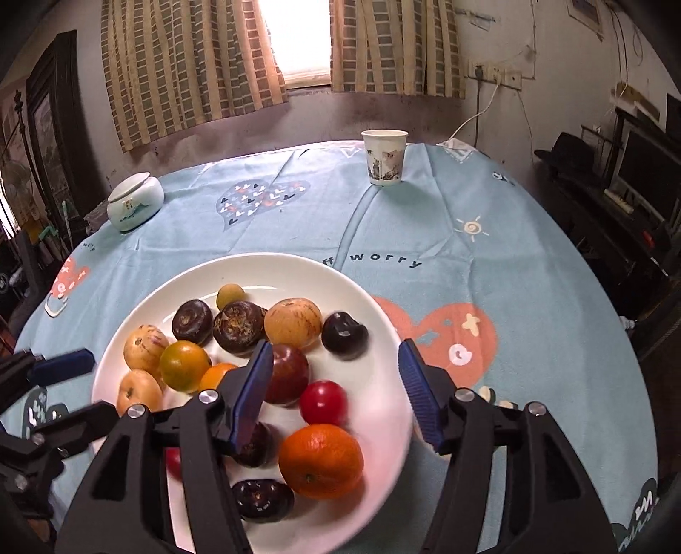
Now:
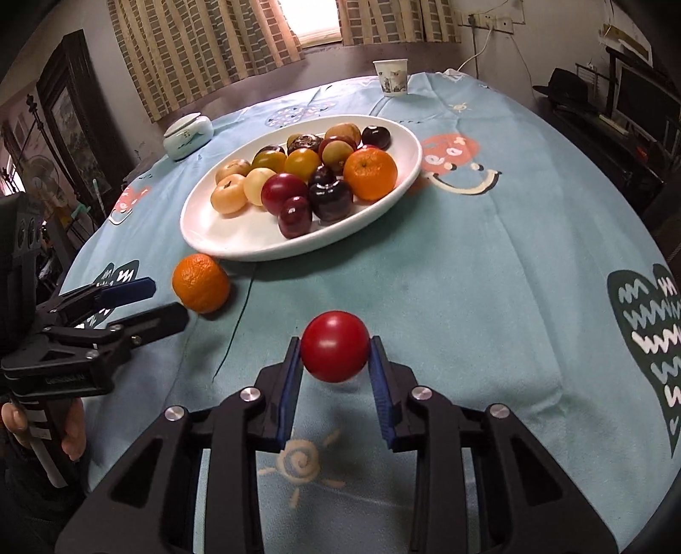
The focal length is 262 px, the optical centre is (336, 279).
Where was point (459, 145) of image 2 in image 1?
[469, 335]
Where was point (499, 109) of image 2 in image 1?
[525, 237]
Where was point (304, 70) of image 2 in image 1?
[287, 115]
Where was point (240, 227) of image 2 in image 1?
hidden
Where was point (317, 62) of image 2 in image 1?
[301, 108]
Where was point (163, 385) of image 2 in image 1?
out of view
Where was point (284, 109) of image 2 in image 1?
[243, 184]
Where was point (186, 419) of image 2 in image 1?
on the gripper
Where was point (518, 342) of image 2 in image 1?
out of view
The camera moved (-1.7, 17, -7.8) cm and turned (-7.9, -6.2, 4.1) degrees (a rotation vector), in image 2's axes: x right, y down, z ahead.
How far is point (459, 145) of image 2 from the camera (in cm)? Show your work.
Match in image 1: (469, 335)
Lens distortion: too large to triangulate
Depth ≈ 25.6 cm
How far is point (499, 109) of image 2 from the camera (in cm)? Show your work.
Match in image 1: (525, 237)
Lens distortion: too large to triangulate
Depth ≈ 28.7 cm
